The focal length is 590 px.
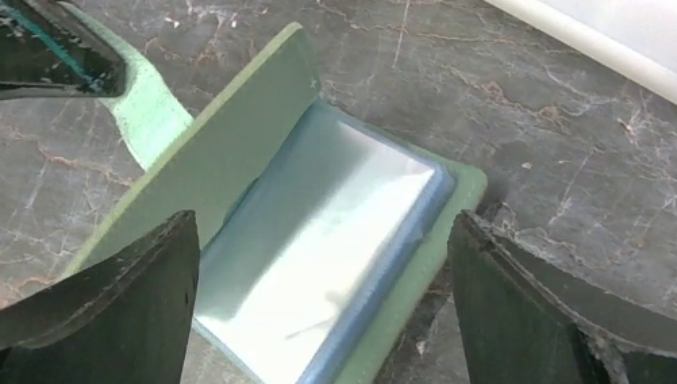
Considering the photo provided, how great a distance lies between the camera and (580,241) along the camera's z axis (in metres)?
0.202

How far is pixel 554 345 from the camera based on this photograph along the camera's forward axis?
82 millimetres

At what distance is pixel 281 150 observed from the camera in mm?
221

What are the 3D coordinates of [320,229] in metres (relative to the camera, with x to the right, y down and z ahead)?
(-0.006, 0.013, 0.206)

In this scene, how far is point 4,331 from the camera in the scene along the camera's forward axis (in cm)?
7.4

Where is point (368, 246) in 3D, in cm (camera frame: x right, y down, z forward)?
(1.0, 1.8, 20.0)

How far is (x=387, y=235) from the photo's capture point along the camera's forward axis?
20.0cm

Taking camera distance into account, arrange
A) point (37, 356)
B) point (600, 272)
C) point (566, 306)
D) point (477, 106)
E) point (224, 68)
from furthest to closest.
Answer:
point (224, 68), point (477, 106), point (600, 272), point (566, 306), point (37, 356)

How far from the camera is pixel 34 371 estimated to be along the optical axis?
66 millimetres

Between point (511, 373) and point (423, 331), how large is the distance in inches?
4.19

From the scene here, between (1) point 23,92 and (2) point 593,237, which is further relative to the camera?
(2) point 593,237

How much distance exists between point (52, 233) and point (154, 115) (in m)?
0.112

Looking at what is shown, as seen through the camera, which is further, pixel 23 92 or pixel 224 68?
pixel 224 68

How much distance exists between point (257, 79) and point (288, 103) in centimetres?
2.7

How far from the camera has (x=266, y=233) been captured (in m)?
0.210

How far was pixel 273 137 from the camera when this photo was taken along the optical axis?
206 millimetres

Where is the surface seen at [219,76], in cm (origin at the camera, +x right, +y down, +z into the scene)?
(-5.4, -5.3, 26.2)

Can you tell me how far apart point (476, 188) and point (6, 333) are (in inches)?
6.57

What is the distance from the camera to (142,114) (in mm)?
184

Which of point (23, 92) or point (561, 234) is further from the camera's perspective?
point (561, 234)

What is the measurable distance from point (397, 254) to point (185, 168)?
7.6 centimetres

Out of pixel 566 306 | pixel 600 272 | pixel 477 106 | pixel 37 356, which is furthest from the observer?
pixel 477 106

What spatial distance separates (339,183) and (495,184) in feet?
0.187
